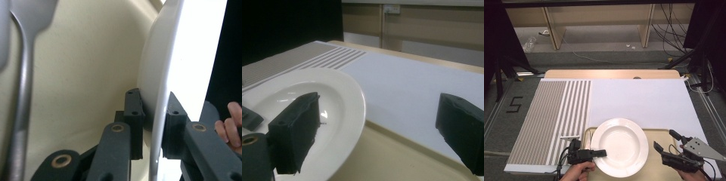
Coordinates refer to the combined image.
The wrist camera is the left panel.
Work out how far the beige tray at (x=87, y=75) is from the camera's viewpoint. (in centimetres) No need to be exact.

12 cm.

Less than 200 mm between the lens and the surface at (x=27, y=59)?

Yes.

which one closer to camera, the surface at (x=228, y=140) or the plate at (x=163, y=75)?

The plate at (x=163, y=75).

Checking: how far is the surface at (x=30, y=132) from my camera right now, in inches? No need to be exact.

3 in.

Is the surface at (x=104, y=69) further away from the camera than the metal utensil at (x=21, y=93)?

Yes.

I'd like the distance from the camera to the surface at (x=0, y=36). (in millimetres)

71 mm.

